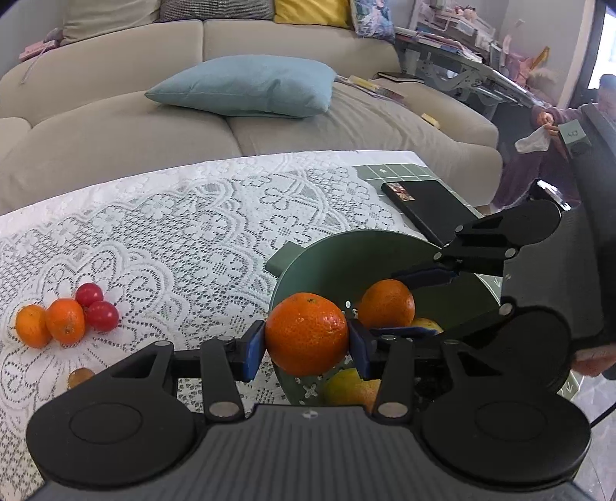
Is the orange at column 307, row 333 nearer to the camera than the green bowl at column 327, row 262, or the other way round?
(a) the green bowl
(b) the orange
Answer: b
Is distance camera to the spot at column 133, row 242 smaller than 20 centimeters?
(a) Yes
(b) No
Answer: b
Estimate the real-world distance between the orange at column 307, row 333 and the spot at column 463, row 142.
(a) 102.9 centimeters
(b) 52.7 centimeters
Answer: a
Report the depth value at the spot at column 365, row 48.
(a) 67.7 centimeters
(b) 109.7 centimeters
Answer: b
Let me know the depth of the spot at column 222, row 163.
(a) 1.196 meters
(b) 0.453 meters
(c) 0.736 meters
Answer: b
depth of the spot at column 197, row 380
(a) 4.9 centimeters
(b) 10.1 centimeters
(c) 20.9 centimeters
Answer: c
